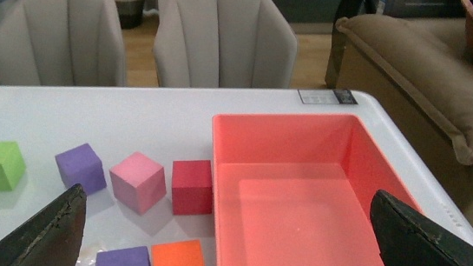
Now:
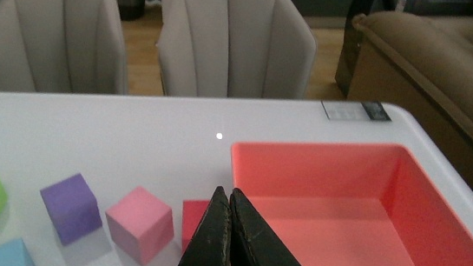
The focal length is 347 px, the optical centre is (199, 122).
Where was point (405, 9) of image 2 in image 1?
[384, 13]
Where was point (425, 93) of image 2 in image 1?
[399, 86]
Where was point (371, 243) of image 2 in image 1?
[330, 196]
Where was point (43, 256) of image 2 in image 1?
hidden
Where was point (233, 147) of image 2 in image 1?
[213, 118]
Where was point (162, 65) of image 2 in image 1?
[158, 62]
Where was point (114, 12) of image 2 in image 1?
[114, 17]
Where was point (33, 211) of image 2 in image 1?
[48, 177]
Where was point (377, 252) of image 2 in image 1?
[334, 202]
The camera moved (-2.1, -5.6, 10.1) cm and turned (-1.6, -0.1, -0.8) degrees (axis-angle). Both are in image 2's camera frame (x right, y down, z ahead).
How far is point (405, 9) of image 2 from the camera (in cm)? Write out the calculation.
Match in image 1: (384, 13)
Lens distortion: small
Without the rotation = (384, 13) rotated by (1.6, 0.1, 0.8) degrees = (388, 5)
Disparity in x = 388 - 405 = -17 px
Pixels from centre = 388 - 199 = 189 px
Depth = (focal length × move right - pixels from centre × move ahead) / disparity = (347 × (-2.1) - 189 × 10.1) / (-17) = (-728.7 - 1908.9) / (-17) = -2637.6 / (-17) = 155.2 cm
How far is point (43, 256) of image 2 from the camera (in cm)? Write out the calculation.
Match in image 1: hidden, so can't triangulate
Depth ≈ 45.3 cm
